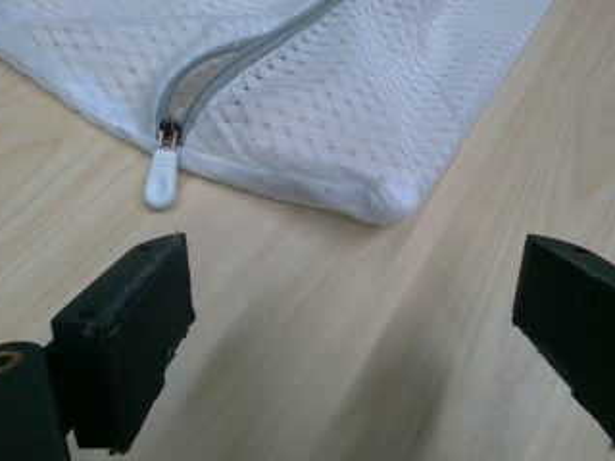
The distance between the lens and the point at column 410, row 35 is 7.6 inches.
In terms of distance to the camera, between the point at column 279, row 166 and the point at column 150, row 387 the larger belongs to the point at column 279, row 166.
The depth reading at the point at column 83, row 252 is 5.2 inches.
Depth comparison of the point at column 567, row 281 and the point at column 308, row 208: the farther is the point at column 308, row 208.
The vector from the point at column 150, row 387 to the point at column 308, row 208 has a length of 3.3 inches.
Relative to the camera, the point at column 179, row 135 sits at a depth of 5.9 inches.
